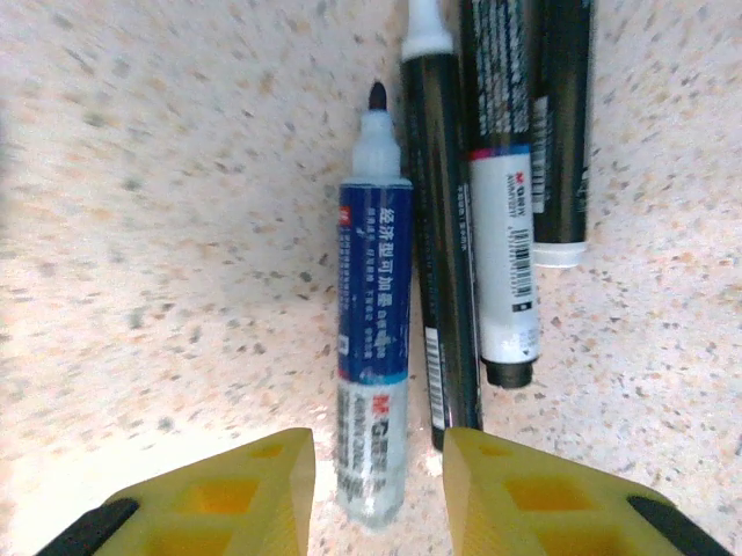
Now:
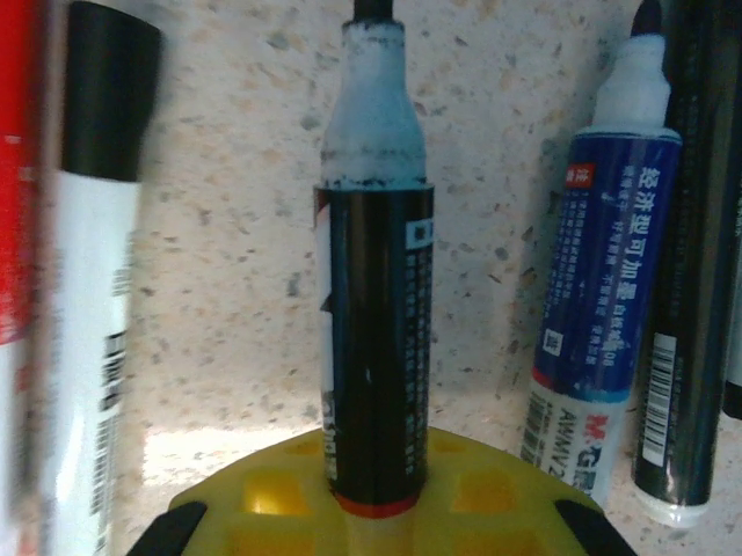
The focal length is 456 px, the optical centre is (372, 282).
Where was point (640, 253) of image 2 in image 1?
[390, 270]
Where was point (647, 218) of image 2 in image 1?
[390, 245]
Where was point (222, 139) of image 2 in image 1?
[55, 203]
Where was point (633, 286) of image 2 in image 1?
[389, 296]
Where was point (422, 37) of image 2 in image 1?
[218, 113]
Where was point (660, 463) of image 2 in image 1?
[443, 427]
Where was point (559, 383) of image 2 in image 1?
[351, 375]
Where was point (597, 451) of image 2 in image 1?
[385, 423]
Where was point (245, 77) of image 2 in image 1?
[69, 150]
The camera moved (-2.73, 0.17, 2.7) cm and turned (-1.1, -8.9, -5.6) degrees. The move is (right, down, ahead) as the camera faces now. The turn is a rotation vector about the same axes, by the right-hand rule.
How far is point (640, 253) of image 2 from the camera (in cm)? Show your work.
Same point in image 1: (390, 270)
Lens distortion: small
Corrected for the turn = (390, 270) rotated by (1.1, 8.9, 5.6) degrees = (463, 266)
Disparity in x = 463 - 640 = -177 px
Pixels from centre = 463 - 372 = 91 px
Depth = (focal length * move right - pixels from centre * move ahead) / disparity = (456 * (-2.73) - 91 * 2.7) / (-177) = (-1244.88 - 245.7) / (-177) = -1490.58 / (-177) = 8.4 cm
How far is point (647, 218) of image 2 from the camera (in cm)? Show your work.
Same point in image 1: (390, 245)
Lens distortion: small
Corrected for the turn = (390, 245) rotated by (1.1, 8.9, 5.6) degrees = (466, 241)
Disparity in x = 466 - 647 = -181 px
Pixels from centre = 466 - 372 = 94 px
Depth = (focal length * move right - pixels from centre * move ahead) / disparity = (456 * (-2.73) - 94 * 2.7) / (-181) = (-1244.88 - 253.8) / (-181) = -1498.68 / (-181) = 8.3 cm
